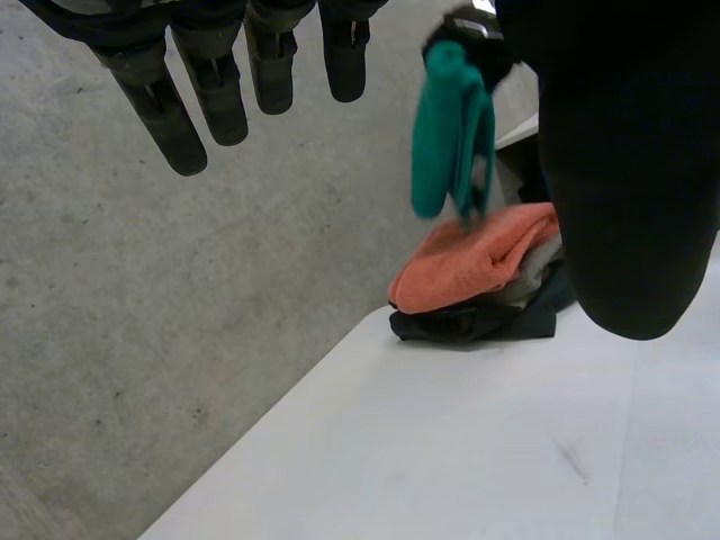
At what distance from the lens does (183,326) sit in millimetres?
669

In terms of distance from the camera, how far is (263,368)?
0.755 metres

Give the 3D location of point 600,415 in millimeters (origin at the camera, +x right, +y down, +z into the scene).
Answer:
(207, 123, 379)

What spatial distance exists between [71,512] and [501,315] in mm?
576

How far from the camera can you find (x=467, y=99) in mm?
482

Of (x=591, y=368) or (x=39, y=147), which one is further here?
(x=39, y=147)

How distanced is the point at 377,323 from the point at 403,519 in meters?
0.513

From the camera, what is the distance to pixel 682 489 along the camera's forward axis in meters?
0.289

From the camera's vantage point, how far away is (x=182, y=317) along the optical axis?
670mm

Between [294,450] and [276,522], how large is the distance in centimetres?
12.3

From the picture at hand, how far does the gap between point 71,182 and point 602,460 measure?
2.262 feet

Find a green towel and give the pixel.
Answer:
[450,125]

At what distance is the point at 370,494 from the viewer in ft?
1.393

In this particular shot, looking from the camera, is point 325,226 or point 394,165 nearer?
point 325,226

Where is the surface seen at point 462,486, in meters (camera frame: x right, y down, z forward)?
(0.088, 0.184, 0.380)

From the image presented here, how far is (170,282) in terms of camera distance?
666 mm

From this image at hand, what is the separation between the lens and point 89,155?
620 mm

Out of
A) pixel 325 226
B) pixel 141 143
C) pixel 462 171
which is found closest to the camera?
pixel 462 171
